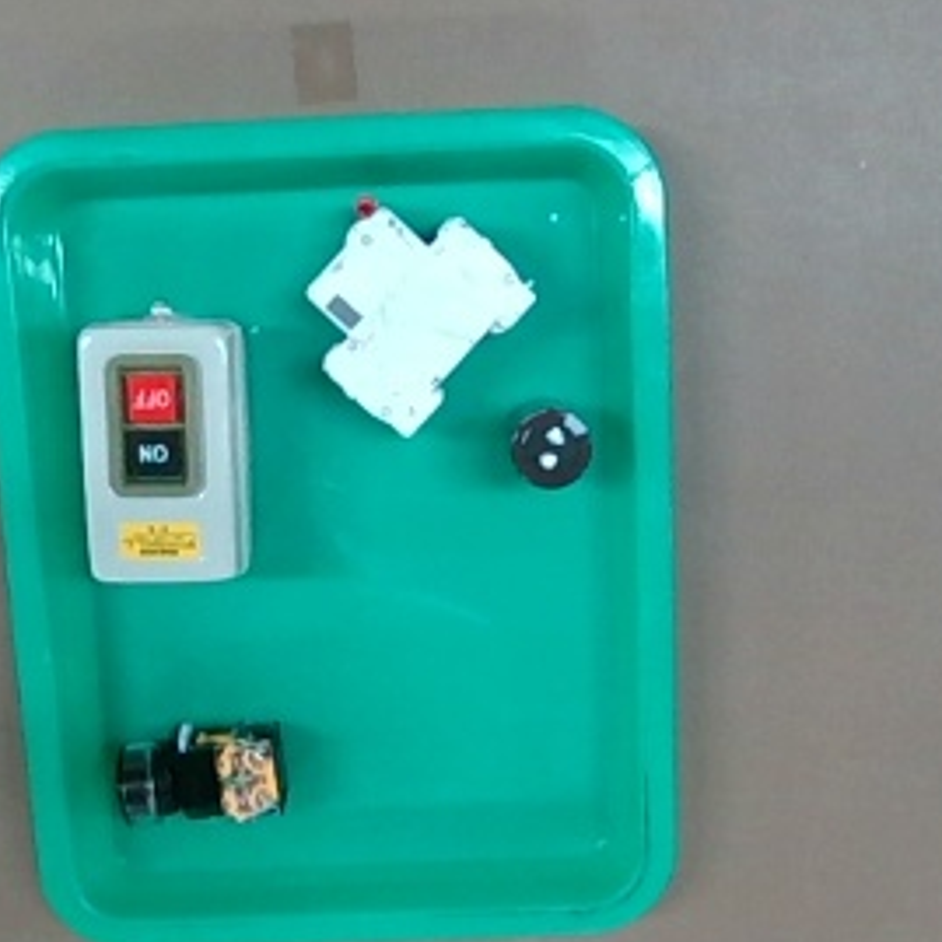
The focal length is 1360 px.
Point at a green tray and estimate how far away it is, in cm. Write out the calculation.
Position in the image: (453, 632)
Edges: (316, 121), (348, 940)
Span in the image = sqrt((348 - 316)^2 + (940 - 121)^2) = 820 px
Real span ≈ 33.1 cm
Distance = focal length * real span / span in the image = 1360 * 33.1 / 820 = 54.9 cm
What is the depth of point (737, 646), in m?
0.571
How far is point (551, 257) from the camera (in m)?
0.538
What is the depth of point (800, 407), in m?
0.552
